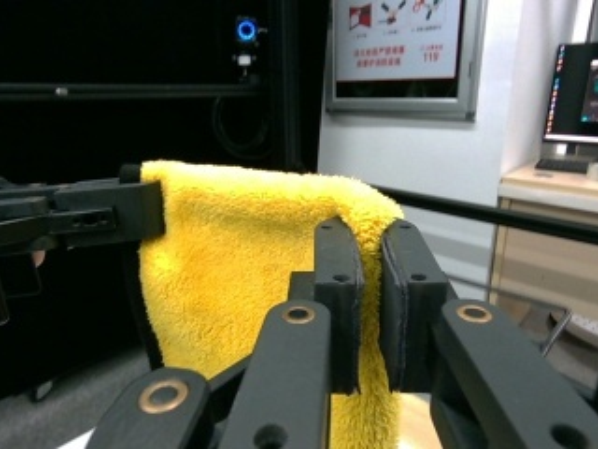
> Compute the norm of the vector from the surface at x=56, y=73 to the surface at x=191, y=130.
0.44 m
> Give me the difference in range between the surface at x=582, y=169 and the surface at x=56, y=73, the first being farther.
0.20 m
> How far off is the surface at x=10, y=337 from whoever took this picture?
1.39 m
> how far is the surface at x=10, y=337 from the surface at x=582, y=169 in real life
1.97 m
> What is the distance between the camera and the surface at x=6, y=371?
1.40 m
